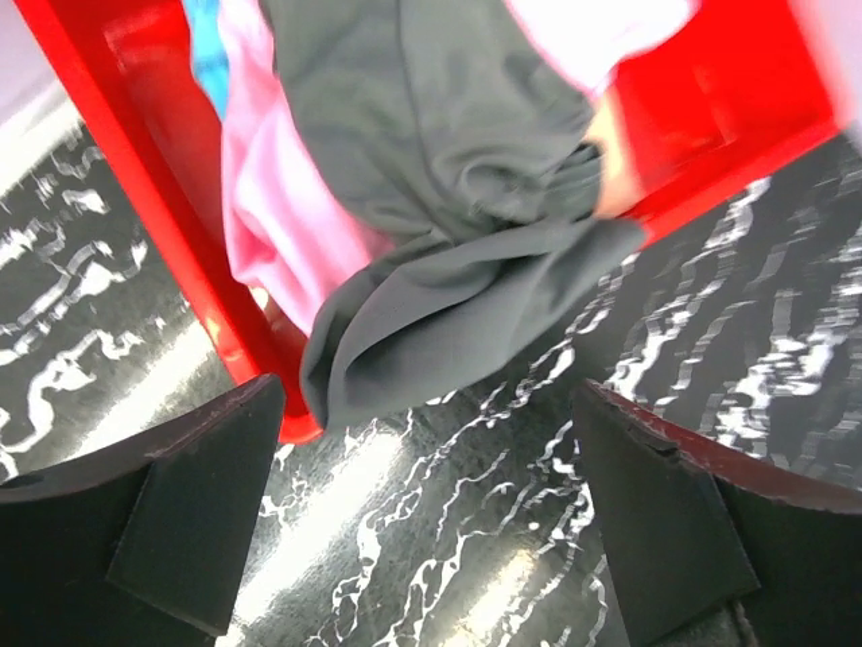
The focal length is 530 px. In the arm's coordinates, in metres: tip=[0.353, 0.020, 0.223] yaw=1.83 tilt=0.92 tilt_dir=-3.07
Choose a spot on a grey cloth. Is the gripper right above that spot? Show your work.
Grey cloth: pixel (441, 128)
Where the gripper would land: (389, 381)
Error right in the picture ~ 0.027 m
Error up in the picture ~ 0.119 m
Picture right, in the arm's axes = (cos(yaw), sin(yaw)) = (cos(1.83), sin(1.83)) = (-0.256, 0.967)
Picture up, in the arm's axes = (-sin(yaw), cos(yaw)) = (-0.967, -0.256)
Move = error right * picture right + error up * picture up = 0.027 * (-0.256, 0.967) + 0.119 * (-0.967, -0.256) = (-0.122, -0.004) m
Target = tip + move = (0.353, 0.020) + (-0.122, -0.004) = (0.231, 0.016) m
Distance to move = sqrt((-0.122)**2 + (-0.004)**2) = 0.122 m
Lined up (within 0.02 m)? 0.122 >= 0.02, so no
